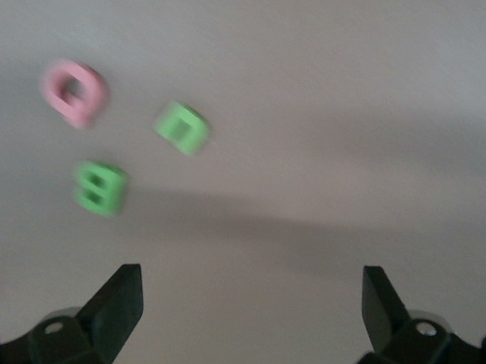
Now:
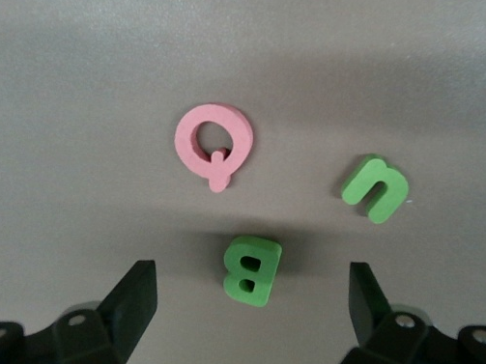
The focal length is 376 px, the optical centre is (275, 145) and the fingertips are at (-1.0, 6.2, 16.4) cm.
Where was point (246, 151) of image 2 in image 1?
[97, 100]
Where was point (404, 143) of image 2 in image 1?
[205, 98]
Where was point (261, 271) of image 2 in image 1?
[107, 188]
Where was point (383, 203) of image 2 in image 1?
[189, 140]
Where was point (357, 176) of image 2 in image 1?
[168, 118]
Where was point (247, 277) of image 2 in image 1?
[95, 191]
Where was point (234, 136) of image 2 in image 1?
[89, 89]
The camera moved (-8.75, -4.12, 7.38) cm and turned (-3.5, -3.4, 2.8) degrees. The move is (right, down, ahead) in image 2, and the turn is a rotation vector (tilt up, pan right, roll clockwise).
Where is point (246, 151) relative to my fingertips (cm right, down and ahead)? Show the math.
In image 1: (97, 100)
Lens distortion: small
With the camera's turn undone = (97, 100) rotated by (3.5, 3.4, -2.8) degrees = (120, 86)
Disparity in x = 120 - 246 = -126 px
Pixels from centre = 120 - 275 = -155 px
Depth = (focal length × move right - pixels from centre × move ahead) / disparity = (376 × (-8.75) - (-155) × 7.38) / (-126) = (-3290 - (-1143.9)) / (-126) = -2146.1 / (-126) = 17.0 cm
Right of the camera = (x - centre x) × depth / focal length = (246 - 275) × 17.0 / 376 = -1.3 cm
Down from the camera = (y - centre y) × depth / focal length = (151 - 145) × 17.0 / 376 = 0.3 cm
Offset = (right, down, depth) - fingertips = (-1.3, 0.3, 17.0) - (-1.0, 6.2, 16.4) = (-0.3, -5.9, 0.6) cm
Between the fingers? no
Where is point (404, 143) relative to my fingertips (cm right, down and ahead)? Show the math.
In image 1: (205, 98)
Lens distortion: small
With the camera's turn undone = (205, 98) rotated by (3.5, 3.4, -2.8) degrees = (225, 78)
Disparity in x = 225 - 404 = -179 px
Pixels from centre = 225 - 275 = -50 px
Depth = (focal length × move right - pixels from centre × move ahead) / disparity = (376 × (-8.75) - (-50) × 7.38) / (-179) = (-3290 - (-369)) / (-179) = -2921 / (-179) = 16.3 cm
Right of the camera = (x - centre x) × depth / focal length = (404 - 275) × 16.3 / 376 = 5.6 cm
Down from the camera = (y - centre y) × depth / focal length = (143 - 145) × 16.3 / 376 = -0.1 cm
Offset = (right, down, depth) - fingertips = (5.6, -0.1, 16.3) - (-1.0, 6.2, 16.4) = (6.6, -6.3, -0.1) cm
Between the fingers? no
